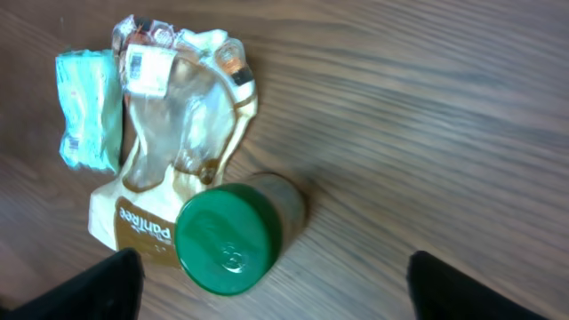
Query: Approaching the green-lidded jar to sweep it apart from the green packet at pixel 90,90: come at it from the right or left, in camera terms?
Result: Left
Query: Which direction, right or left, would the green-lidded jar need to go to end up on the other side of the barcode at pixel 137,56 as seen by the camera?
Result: Left
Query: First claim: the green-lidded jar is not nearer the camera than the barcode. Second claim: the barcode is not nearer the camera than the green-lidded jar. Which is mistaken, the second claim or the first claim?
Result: The first claim
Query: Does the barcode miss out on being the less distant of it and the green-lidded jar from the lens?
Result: Yes
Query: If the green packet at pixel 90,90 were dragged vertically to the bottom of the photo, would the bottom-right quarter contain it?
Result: No
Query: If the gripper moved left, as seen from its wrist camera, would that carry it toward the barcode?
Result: Yes
